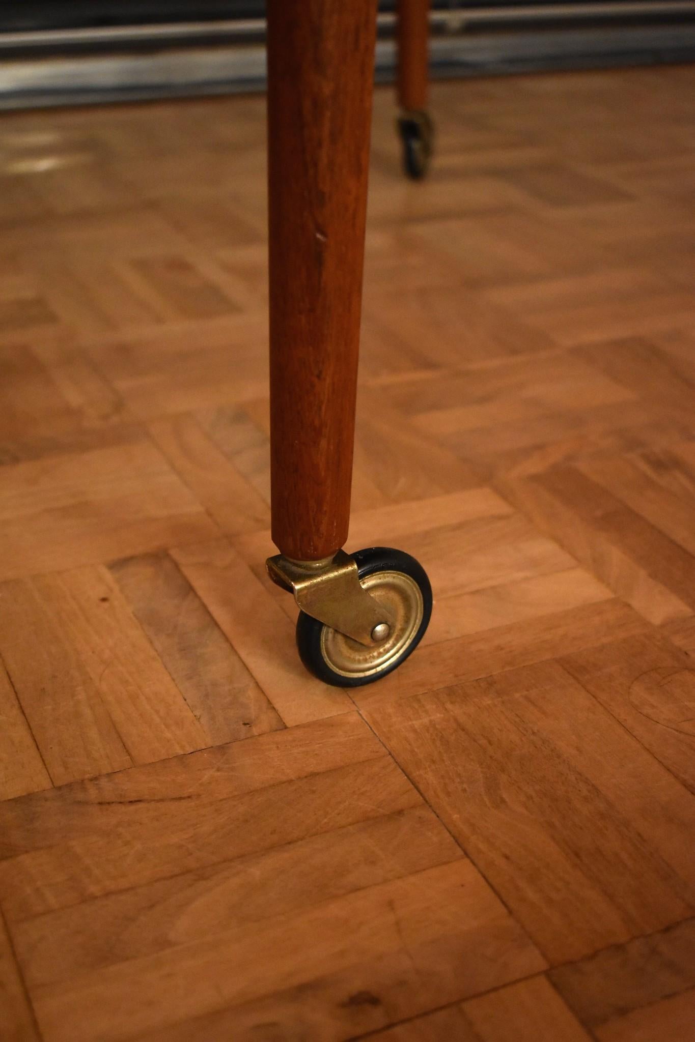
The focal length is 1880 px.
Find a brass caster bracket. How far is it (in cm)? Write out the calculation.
Position in the image: (333, 595)
Opposite edges: (274, 556), (389, 633)
Size in pixels = sqrt((389 - 274)^2 + (633 - 556)^2) = 138 px
True size: about 4.4 cm
Depth = focal length * true size / size in pixels = 1880 * 4.4 / 138 = 59.9 cm
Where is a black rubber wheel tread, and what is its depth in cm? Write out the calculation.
Position in the image: (364, 570)
Opposite edges: (314, 674), (415, 559)
Size in pixels = sqrt((415 - 314)^2 + (674 - 559)^2) = 153 px
True size: about 5.0 cm
Depth = focal length * true size / size in pixels = 1880 * 5.0 / 153 = 61.4 cm
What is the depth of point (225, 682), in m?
0.63
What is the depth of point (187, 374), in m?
0.85
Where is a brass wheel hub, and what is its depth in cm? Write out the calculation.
Position in the image: (398, 627)
Opposite edges: (340, 674), (416, 582)
Size in pixels = sqrt((416 - 340)^2 + (674 - 582)^2) = 119 px
True size: about 4.0 cm
Depth = focal length * true size / size in pixels = 1880 * 4.0 / 119 = 63.2 cm
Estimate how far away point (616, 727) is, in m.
0.61
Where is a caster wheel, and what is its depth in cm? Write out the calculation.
Position in the image: (395, 646)
Opposite edges: (321, 679), (421, 566)
Size in pixels = sqrt((421 - 321)^2 + (679 - 566)^2) = 151 px
True size: about 5.0 cm
Depth = focal length * true size / size in pixels = 1880 * 5.0 / 151 = 62.3 cm
